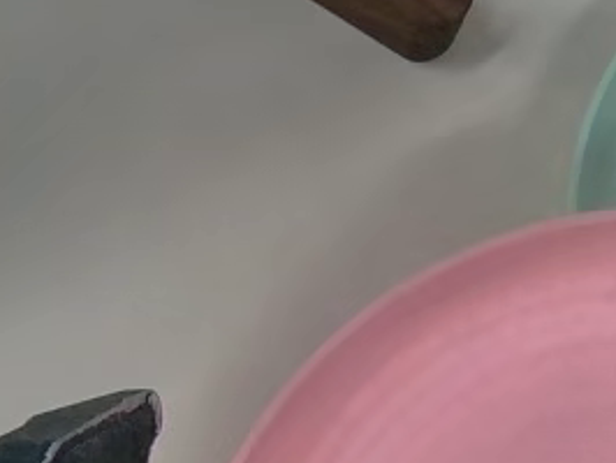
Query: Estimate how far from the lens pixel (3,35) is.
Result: Pixel (3,35) sits about 24.6 centimetres away.
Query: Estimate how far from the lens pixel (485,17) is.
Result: Pixel (485,17) sits about 26.7 centimetres away.
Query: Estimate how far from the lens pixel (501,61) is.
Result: Pixel (501,61) sits about 26.3 centimetres away.
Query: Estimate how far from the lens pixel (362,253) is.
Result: Pixel (362,253) sits about 23.6 centimetres away.
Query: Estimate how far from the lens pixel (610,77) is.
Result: Pixel (610,77) sits about 24.0 centimetres away.
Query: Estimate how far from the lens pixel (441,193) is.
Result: Pixel (441,193) sits about 24.6 centimetres away.
